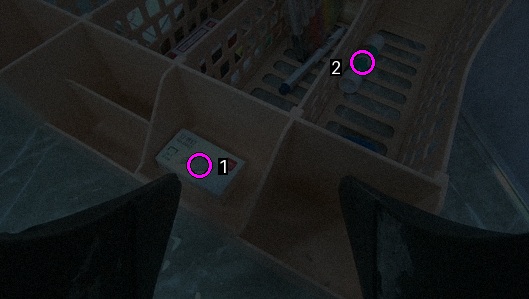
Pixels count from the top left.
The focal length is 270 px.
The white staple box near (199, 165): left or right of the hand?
Left.

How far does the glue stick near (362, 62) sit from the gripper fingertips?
0.184 metres.

